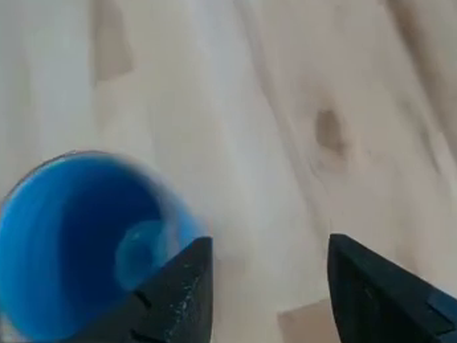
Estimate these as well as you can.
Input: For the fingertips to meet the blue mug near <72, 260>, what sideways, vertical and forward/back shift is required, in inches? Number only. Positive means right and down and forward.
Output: (-3.9, 2.6, 4.2)
